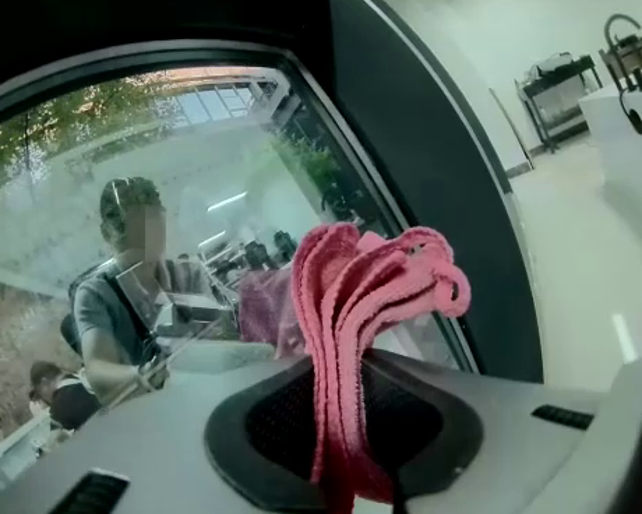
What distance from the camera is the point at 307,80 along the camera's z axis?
0.610 ft

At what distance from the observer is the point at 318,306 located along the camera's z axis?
0.094 meters

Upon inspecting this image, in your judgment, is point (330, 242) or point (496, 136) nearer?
point (330, 242)

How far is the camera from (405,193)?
19.9cm

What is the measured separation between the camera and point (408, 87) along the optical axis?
0.141m

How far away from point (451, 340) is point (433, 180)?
0.708 feet

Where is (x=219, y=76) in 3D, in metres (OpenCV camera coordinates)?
(-0.102, -0.176, 0.156)

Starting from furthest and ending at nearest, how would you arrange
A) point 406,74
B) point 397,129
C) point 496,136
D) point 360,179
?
point 496,136 → point 360,179 → point 397,129 → point 406,74

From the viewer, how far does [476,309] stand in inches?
8.21

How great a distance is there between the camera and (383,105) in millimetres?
164

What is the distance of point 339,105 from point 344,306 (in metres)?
0.204

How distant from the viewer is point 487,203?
0.151 metres

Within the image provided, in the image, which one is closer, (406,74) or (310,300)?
(310,300)

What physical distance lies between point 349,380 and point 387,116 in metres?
0.210

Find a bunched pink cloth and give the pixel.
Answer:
[367, 299]

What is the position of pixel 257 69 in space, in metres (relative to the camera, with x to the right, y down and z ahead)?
(-0.071, -0.198, 0.173)

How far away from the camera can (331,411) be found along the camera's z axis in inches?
3.27

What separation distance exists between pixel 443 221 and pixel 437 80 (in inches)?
5.09
